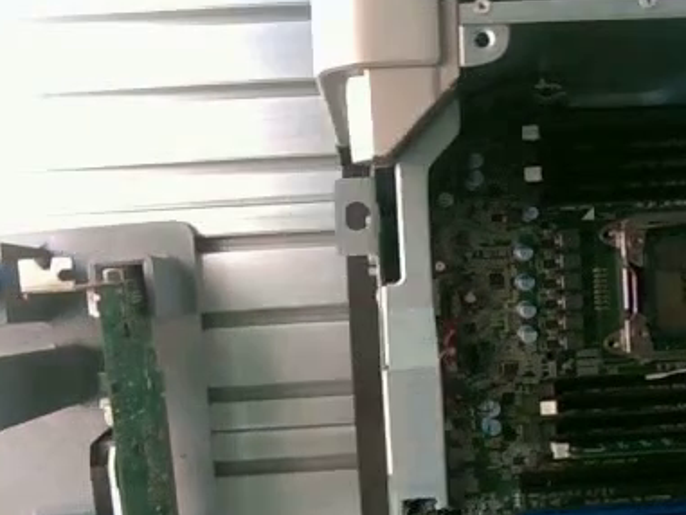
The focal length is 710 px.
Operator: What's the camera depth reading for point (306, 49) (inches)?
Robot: roughly 15.2 inches
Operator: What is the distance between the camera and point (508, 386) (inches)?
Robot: roughly 13.9 inches
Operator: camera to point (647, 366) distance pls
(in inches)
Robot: roughly 13.7 inches
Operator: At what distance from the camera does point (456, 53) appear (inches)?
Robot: roughly 8.4 inches
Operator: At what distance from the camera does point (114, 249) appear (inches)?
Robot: roughly 15.1 inches
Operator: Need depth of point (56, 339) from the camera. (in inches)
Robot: roughly 14.9 inches
